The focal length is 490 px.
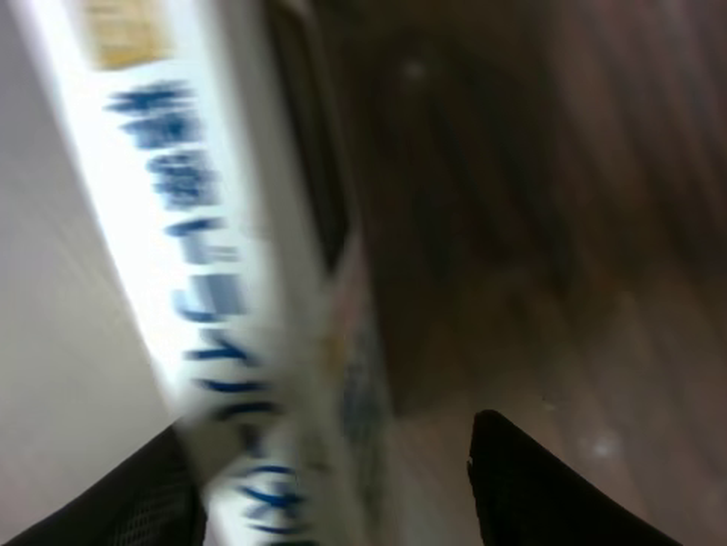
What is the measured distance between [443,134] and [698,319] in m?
0.084

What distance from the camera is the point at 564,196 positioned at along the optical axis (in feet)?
0.418

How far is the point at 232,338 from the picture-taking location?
70 mm

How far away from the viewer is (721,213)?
0.124 meters

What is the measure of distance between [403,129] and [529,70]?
0.107 feet

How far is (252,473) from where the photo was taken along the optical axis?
78mm

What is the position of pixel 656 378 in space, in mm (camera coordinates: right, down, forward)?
(82, 30, 141)

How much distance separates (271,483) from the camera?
0.257ft

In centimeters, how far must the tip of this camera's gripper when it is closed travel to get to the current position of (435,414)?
6.7

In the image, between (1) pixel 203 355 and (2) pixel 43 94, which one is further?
(2) pixel 43 94

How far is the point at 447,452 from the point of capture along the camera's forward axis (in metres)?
0.159

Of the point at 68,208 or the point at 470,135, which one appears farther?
the point at 68,208

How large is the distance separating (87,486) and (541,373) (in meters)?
0.175

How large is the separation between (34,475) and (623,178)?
232mm

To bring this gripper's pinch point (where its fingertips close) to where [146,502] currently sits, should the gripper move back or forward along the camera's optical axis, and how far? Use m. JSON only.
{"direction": "back", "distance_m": 0.031}

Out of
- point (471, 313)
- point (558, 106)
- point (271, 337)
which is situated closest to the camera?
point (271, 337)

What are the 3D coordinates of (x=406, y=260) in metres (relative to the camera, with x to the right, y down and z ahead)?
(0.012, -0.004, 0.138)

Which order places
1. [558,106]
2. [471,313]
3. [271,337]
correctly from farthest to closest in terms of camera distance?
[471,313] > [558,106] > [271,337]

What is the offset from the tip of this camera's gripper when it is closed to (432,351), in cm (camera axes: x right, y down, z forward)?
(2.5, -1.1, 5.2)

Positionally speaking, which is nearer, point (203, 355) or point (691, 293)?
point (203, 355)

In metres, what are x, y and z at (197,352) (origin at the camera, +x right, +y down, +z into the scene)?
(-0.024, 0.012, 0.071)

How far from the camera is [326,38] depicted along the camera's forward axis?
0.122 meters

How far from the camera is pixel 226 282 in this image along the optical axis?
0.068 metres

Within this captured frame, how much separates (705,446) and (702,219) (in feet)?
0.225

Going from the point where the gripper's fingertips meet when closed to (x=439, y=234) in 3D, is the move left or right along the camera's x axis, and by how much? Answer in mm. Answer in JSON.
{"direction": "right", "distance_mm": 26}

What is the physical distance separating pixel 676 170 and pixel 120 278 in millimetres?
159

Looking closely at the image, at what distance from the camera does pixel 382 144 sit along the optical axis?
0.422 feet
